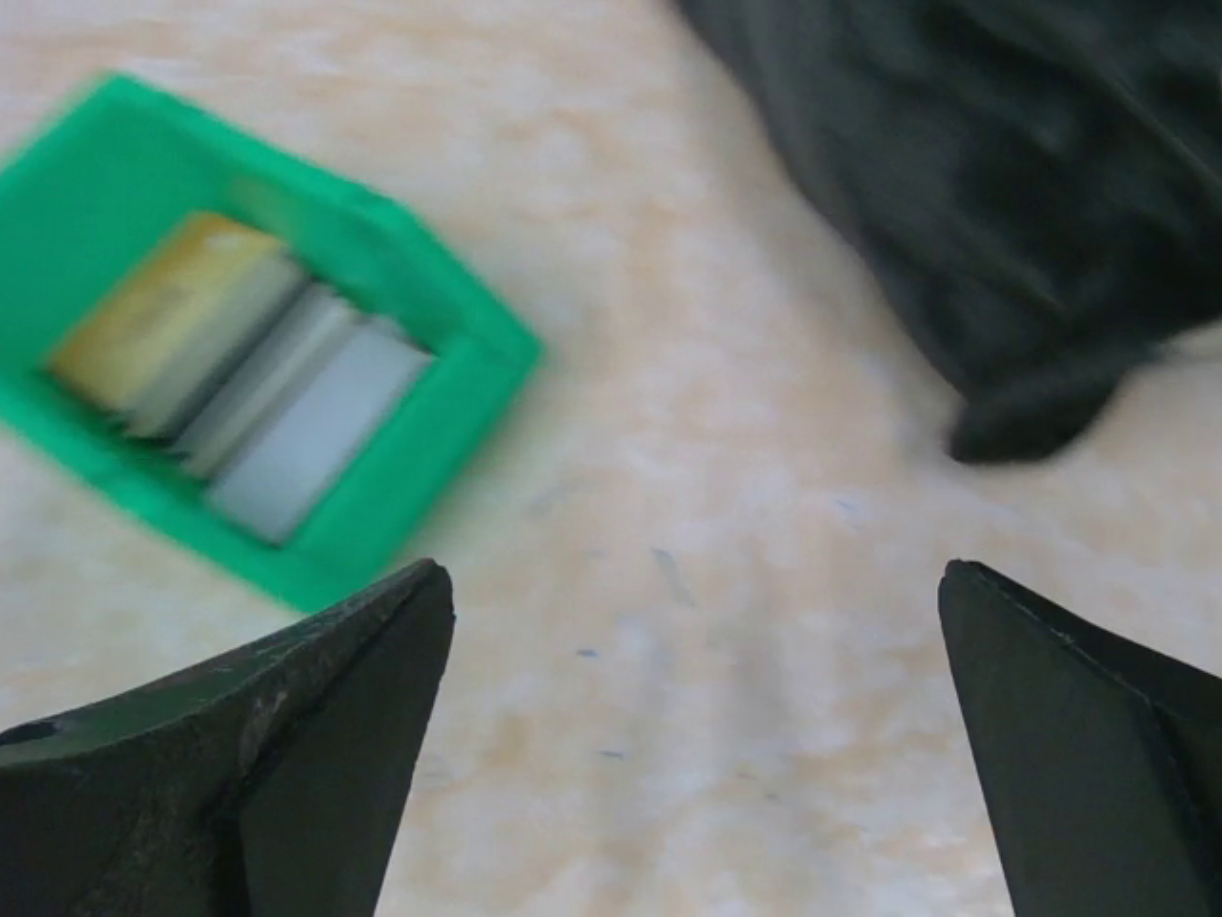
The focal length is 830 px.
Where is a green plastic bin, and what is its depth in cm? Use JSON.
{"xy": [134, 163], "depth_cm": 30.5}
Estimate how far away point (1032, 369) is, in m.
0.23
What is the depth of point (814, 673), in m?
0.27
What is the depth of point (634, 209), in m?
0.36
